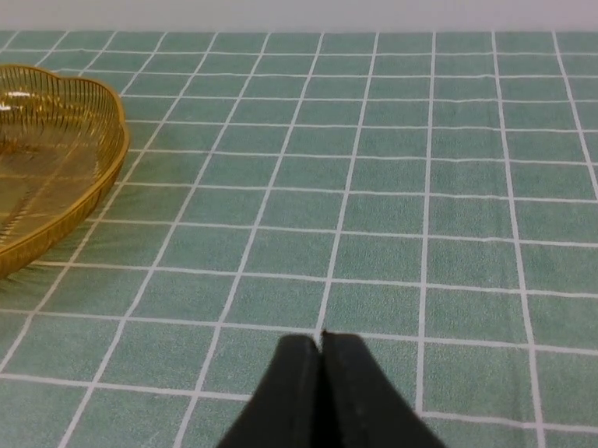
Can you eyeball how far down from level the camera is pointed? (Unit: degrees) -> 38
